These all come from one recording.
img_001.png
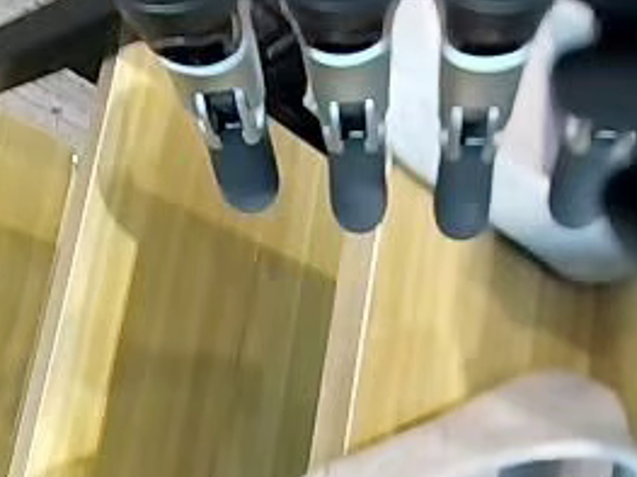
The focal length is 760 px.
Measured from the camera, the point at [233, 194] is 17.1 centimeters away.
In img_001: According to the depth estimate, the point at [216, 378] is 44.5 centimeters from the camera.
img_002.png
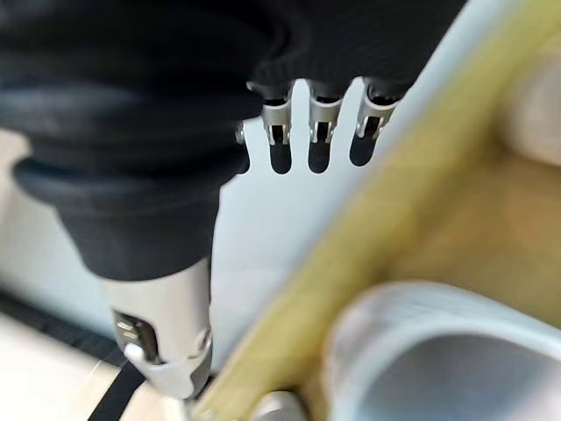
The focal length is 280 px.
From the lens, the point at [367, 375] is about 15.6 centimeters away.
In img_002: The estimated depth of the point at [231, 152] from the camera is 6.1 centimeters.
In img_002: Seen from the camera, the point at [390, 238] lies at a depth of 21.7 centimeters.
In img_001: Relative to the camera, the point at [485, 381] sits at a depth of 34.2 centimeters.
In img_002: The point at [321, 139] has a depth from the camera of 15.4 centimeters.
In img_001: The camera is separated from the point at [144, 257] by 42.2 centimeters.
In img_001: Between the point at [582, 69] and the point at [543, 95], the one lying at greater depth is the point at [543, 95].
